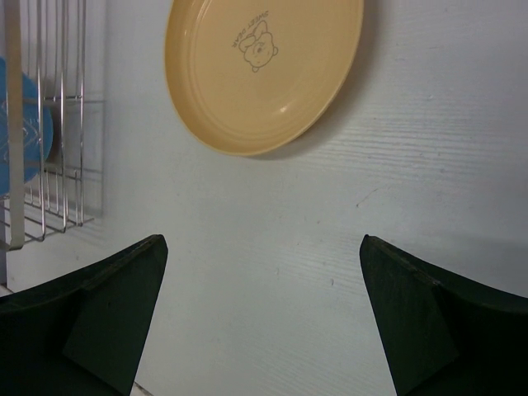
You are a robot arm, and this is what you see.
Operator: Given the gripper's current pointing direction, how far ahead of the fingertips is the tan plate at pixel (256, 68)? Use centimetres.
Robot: 19.6 cm or so.
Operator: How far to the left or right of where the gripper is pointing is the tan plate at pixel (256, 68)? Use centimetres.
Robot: It comes to 0.6 cm to the left.
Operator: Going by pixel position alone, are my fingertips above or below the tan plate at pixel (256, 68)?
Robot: The fingertips appear below the tan plate at pixel (256, 68) in the image.
